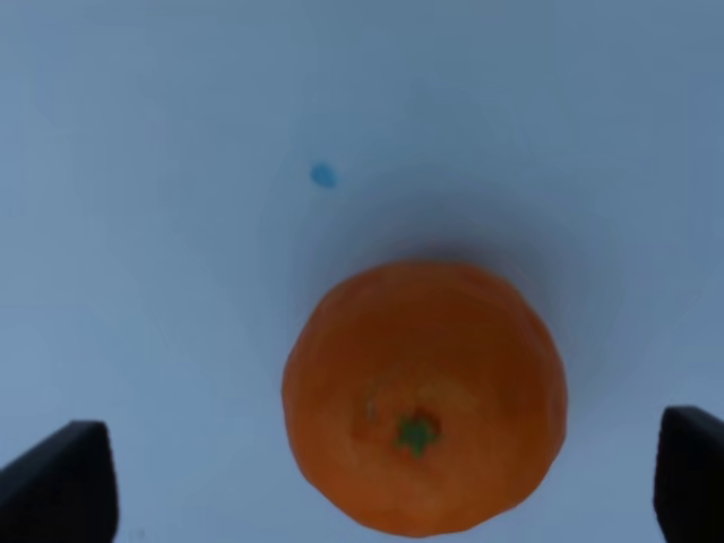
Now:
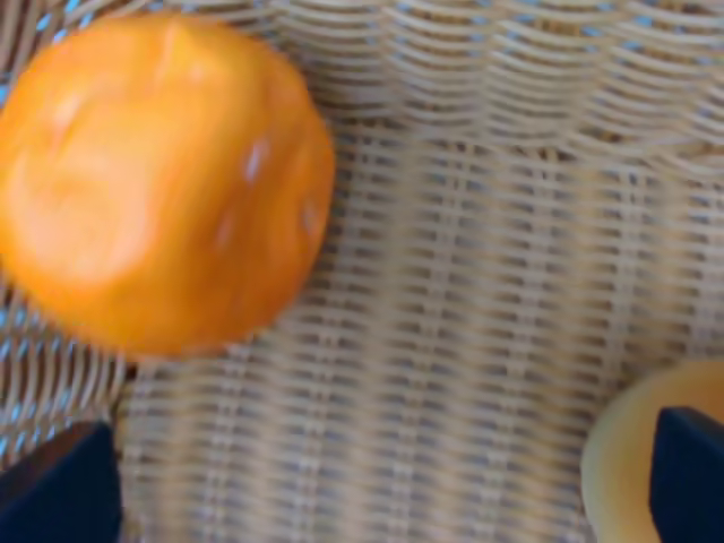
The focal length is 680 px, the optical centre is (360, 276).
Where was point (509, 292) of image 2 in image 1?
out of view
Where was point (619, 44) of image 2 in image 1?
out of view
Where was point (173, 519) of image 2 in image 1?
out of view
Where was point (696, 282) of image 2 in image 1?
out of view
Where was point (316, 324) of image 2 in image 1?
out of view
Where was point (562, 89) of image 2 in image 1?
out of view
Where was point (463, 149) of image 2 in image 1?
out of view
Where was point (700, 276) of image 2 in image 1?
out of view
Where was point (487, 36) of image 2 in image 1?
out of view
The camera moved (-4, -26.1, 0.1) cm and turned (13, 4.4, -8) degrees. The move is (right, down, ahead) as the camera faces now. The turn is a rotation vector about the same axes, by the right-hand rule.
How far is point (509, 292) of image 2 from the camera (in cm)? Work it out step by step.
Match in image 1: out of view, so can't triangulate
Estimated depth ≈ 19.4 cm
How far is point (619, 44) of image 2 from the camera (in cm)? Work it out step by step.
Match in image 1: out of view, so can't triangulate
Estimated depth ≈ 15.2 cm
